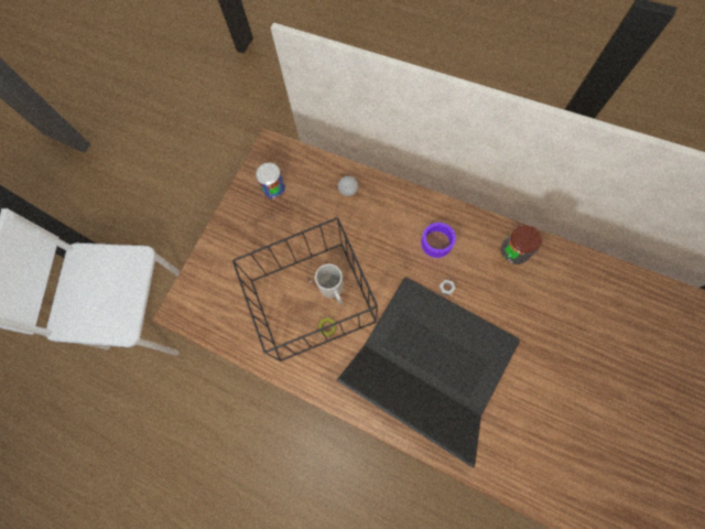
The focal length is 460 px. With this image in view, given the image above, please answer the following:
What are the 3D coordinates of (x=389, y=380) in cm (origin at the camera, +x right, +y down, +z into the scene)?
(9.3, 30.0, 119.0)

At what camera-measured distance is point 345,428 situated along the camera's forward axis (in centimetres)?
210.9

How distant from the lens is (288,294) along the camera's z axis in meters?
1.363

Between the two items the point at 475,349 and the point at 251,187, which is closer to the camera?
the point at 475,349

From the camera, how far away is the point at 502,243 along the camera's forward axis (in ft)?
4.495

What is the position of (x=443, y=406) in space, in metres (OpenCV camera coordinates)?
(0.231, 0.363, 1.196)

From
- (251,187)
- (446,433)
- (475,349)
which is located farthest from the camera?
(251,187)

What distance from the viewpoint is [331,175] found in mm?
1480

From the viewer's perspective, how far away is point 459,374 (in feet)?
4.160

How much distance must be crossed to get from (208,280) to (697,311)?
1.372 m

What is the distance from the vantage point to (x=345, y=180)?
4.608 feet

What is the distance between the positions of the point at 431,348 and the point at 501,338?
0.631 ft

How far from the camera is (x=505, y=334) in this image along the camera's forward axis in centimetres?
129.8

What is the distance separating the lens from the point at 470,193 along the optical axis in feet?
5.752

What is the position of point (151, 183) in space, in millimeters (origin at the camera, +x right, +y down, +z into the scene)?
(-1163, -470, 2535)

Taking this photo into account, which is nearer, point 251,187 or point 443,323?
point 443,323

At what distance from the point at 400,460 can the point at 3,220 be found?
74.06 inches

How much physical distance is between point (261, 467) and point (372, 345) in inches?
45.09

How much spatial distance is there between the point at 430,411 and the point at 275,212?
0.751 meters

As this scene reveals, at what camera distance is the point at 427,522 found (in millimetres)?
1986

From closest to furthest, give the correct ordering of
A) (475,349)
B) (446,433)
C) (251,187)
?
(446,433) < (475,349) < (251,187)

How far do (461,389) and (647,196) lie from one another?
2.507 feet
